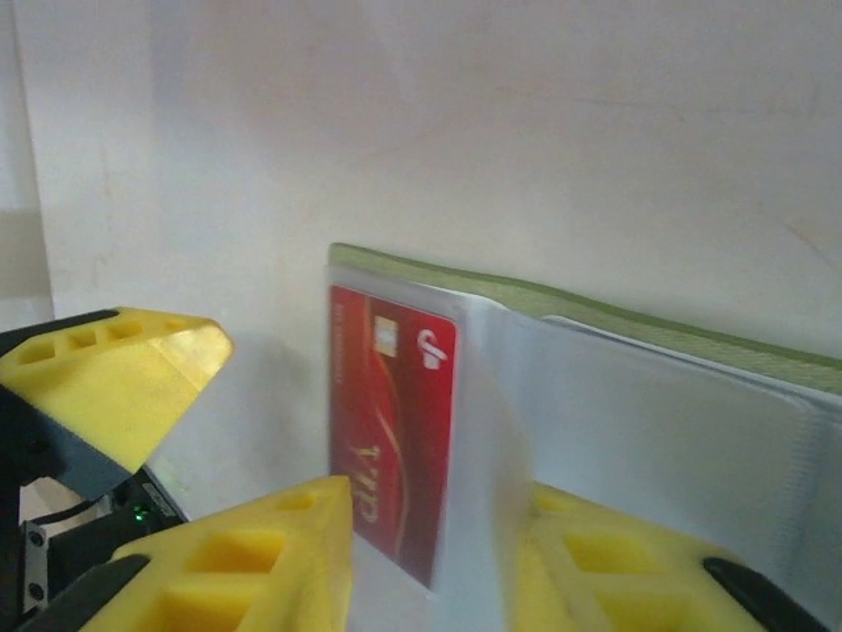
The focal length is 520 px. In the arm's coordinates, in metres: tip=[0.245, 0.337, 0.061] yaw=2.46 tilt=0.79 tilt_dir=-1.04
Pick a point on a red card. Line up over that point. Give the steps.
Red card: at (392, 352)
Going straight down, the gripper lands at: (545, 430)
Offset right in the image ≈ -0.046 m
Offset up in the image ≈ 0.011 m
Image right, in the arm's axes = (cos(yaw), sin(yaw)) = (cos(2.46), sin(2.46)) = (-0.777, 0.630)
Image up, in the arm's axes = (-sin(yaw), cos(yaw)) = (-0.630, -0.777)
Move = offset right * image right + offset up * image up = -0.046 * (-0.777, 0.630) + 0.011 * (-0.630, -0.777) = (0.029, -0.038) m
Target = tip + move = (0.245, 0.337) + (0.029, -0.038) = (0.274, 0.299) m
Distance to move = sqrt(0.029^2 + (-0.038)^2) = 0.048 m
Already lined up (within 0.02 m)? 0.048 >= 0.02, so no
